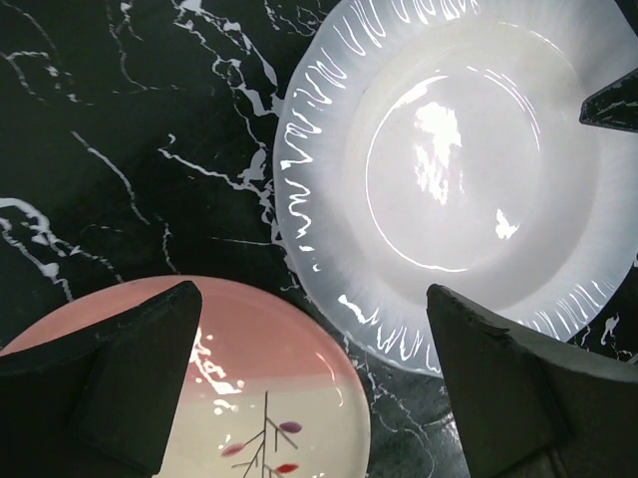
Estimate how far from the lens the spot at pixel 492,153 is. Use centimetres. 21.6 centimetres
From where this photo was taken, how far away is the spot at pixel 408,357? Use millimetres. 191 millimetres
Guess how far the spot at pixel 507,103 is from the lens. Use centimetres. 21.1 centimetres
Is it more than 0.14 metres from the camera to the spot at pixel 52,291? yes
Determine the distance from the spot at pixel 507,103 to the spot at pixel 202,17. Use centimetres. 16.5 centimetres
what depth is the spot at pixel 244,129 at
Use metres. 0.198 metres
